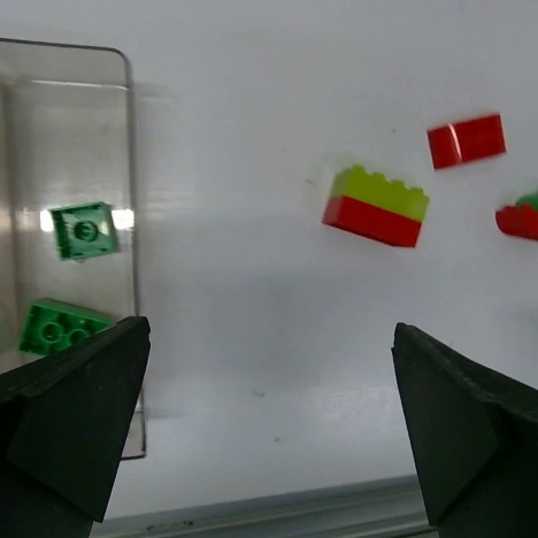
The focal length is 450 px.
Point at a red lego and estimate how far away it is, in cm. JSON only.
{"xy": [461, 143], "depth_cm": 33.8}
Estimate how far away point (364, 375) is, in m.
0.357
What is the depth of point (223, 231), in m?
0.319
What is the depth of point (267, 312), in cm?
33.2
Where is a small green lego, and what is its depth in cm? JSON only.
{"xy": [83, 227], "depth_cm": 28.0}
